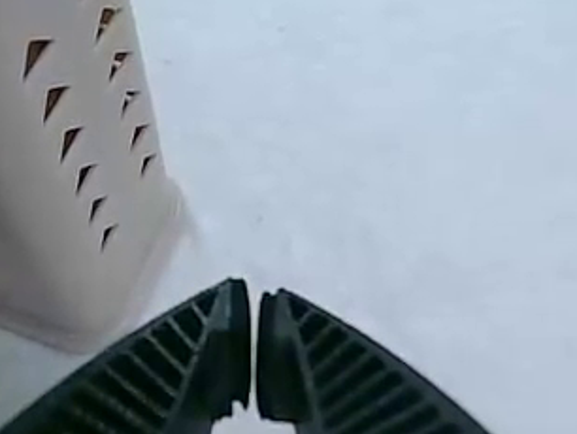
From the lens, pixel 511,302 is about 288 millimetres away.
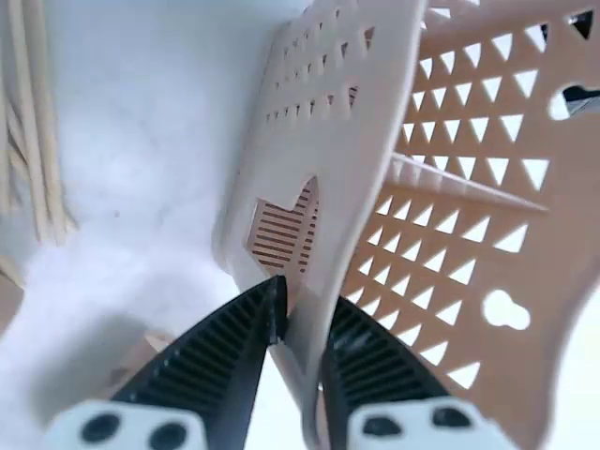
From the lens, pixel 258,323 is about 109 millimetres away.
